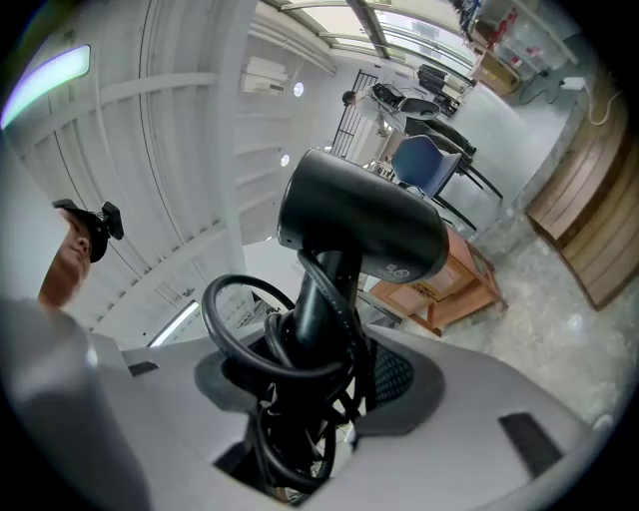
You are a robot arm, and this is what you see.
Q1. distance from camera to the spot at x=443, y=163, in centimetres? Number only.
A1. 87.0

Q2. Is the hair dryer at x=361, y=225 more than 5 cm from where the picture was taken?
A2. yes

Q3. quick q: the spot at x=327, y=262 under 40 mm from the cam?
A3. no

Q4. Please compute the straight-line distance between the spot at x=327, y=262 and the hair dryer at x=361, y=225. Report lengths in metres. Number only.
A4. 0.037

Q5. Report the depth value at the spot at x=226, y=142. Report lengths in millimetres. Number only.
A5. 1208

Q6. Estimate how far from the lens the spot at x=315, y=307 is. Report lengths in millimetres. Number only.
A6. 97

